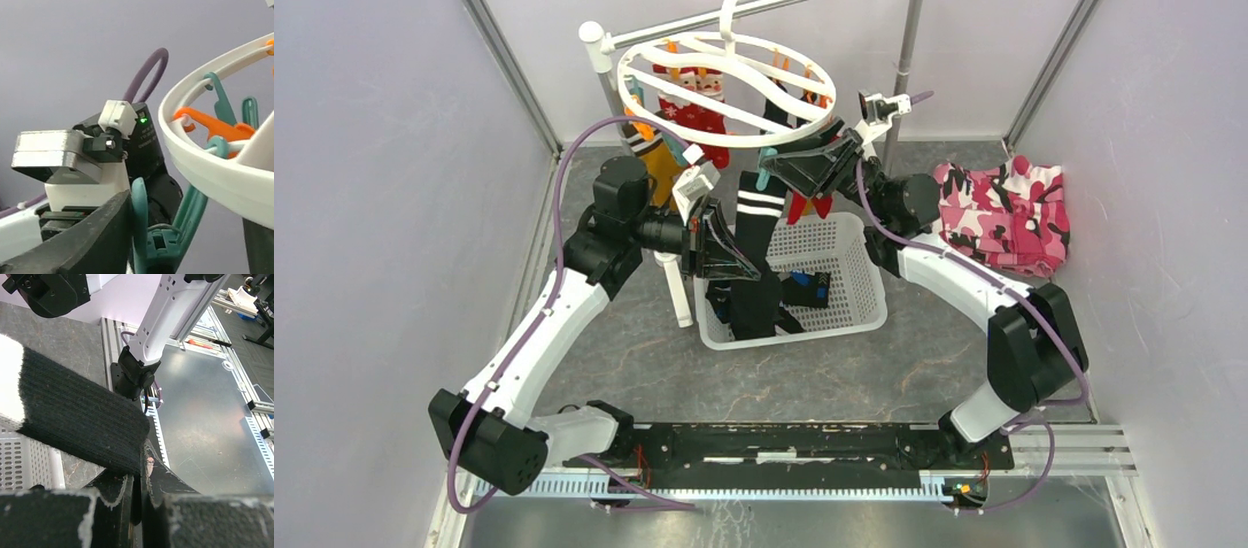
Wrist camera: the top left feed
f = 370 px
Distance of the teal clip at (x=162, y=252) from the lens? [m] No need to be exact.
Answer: 0.14 m
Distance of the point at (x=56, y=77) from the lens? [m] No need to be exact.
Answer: 0.78 m
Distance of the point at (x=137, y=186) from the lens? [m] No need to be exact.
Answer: 0.15 m
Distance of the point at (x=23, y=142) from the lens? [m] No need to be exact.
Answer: 0.24 m
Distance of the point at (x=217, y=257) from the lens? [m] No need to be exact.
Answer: 0.78 m
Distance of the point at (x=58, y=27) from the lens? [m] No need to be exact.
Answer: 0.76 m
